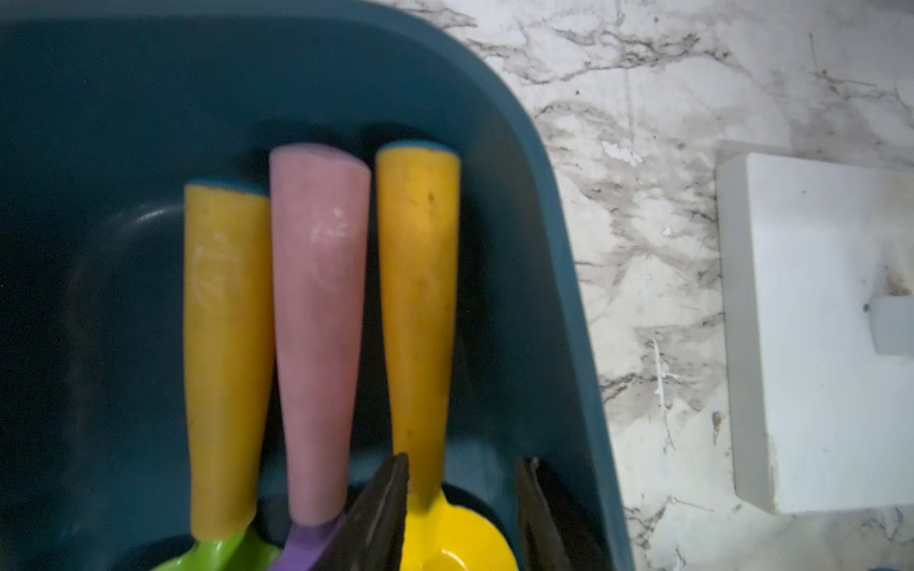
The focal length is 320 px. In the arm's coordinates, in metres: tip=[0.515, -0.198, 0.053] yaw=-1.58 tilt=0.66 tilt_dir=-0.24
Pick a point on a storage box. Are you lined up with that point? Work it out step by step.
Storage box: pixel (519, 297)
Where the gripper would land if lowered straight down: (447, 442)
Offset right in the picture ≈ 0.015 m
Offset up in the picture ≈ 0.047 m
Picture right, in the arm's axes = (cos(yaw), sin(yaw)) = (cos(-1.58), sin(-1.58)) = (-0.009, -1.000)
Picture up, in the arm's axes = (-sin(yaw), cos(yaw)) = (1.000, -0.009)
Move = offset right × picture right + offset up × picture up = 0.015 × (-0.009, -1.000) + 0.047 × (1.000, -0.009) = (0.047, -0.015) m
Target = tip + move = (0.515, -0.198) + (0.047, -0.015) = (0.562, -0.213) m
Length of the move = √(0.047² + (-0.015)²) = 0.049 m
Lined up (within 0.02 m)? 0.049 ≥ 0.02, so no
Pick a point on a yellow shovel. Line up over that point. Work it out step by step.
Yellow shovel: pixel (418, 297)
Where the gripper would land if lowered straight down: (447, 442)
Offset right in the picture ≈ -0.014 m
Offset up in the picture ≈ 0.048 m
Picture right, in the arm's axes = (cos(yaw), sin(yaw)) = (cos(-1.58), sin(-1.58)) = (-0.009, -1.000)
Picture up, in the arm's axes = (-sin(yaw), cos(yaw)) = (1.000, -0.009)
Move = offset right × picture right + offset up × picture up = -0.014 × (-0.009, -1.000) + 0.048 × (1.000, -0.009) = (0.048, 0.014) m
Target = tip + move = (0.515, -0.198) + (0.048, 0.014) = (0.563, -0.184) m
Length of the move = √(0.048² + 0.014²) = 0.050 m
Lined up already (within 0.02 m)? 0.050 ≥ 0.02, so no
